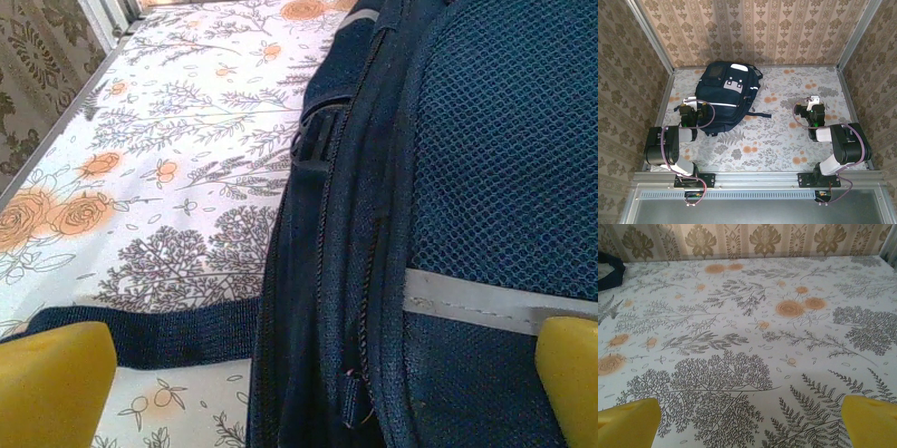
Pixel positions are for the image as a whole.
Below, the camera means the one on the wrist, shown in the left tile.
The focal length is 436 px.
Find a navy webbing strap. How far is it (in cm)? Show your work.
Position in the image: (151, 331)
Endpoints: (127, 312), (129, 366)
Apparent size = √((129 − 127)² + (366 − 312)²) = 54 px
Real size ≈ 2.4 cm
Distance = focal length × real size ÷ apparent size = 436 × 2.4 ÷ 54 = 19.4 cm
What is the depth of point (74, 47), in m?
0.406
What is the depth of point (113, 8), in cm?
42.3
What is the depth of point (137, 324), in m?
0.183
